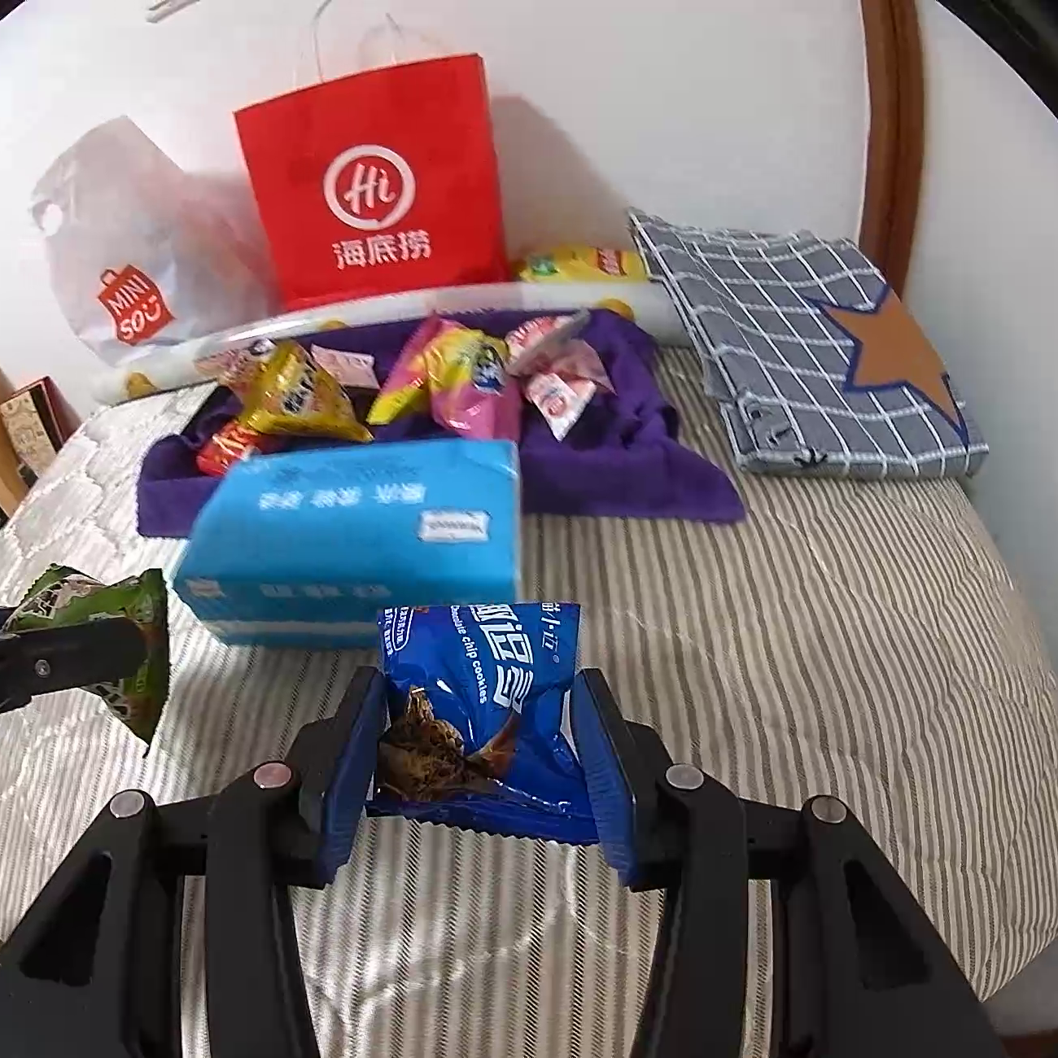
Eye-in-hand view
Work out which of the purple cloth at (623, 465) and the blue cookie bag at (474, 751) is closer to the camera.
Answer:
blue cookie bag
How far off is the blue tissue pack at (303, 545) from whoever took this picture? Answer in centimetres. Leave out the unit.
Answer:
19.5
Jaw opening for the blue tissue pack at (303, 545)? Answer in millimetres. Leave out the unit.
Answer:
95
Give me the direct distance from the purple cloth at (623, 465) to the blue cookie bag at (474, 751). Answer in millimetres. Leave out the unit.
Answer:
184
